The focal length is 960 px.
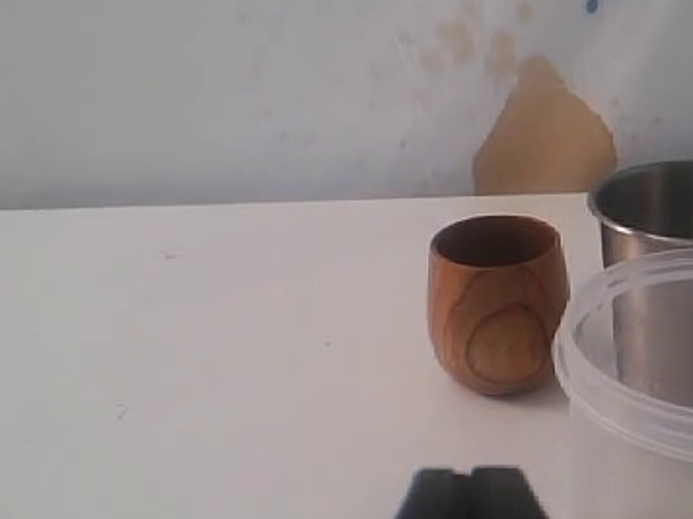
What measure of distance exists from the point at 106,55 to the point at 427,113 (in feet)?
0.81

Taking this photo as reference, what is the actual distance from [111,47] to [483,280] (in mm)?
427

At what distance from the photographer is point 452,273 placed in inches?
17.54

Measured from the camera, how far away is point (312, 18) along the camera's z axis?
0.72 meters

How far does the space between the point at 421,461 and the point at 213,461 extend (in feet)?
0.32

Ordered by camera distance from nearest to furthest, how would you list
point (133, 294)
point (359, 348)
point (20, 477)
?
point (20, 477) → point (359, 348) → point (133, 294)

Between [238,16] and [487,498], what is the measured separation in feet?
2.17

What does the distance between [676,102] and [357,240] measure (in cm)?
26.7

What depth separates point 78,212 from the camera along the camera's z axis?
2.553ft

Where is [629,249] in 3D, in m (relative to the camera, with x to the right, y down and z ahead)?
(0.110, -0.004, 0.362)

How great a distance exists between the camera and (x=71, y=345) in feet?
1.89

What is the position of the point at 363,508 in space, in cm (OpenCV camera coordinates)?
(0.7, 10.6, 41.0)

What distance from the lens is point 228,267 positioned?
656 mm

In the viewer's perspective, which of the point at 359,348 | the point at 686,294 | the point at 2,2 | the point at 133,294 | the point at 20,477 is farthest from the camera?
the point at 2,2

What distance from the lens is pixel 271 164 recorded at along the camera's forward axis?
2.541 ft

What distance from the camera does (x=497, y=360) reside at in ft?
1.49

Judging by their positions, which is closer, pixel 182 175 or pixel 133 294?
pixel 133 294

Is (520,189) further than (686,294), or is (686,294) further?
(520,189)

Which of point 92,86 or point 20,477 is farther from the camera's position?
point 92,86

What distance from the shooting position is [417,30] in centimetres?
71.2

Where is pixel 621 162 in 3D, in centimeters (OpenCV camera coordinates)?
(21.5, -7.6, 73.2)

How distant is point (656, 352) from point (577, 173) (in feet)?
1.41

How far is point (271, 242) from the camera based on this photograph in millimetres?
688
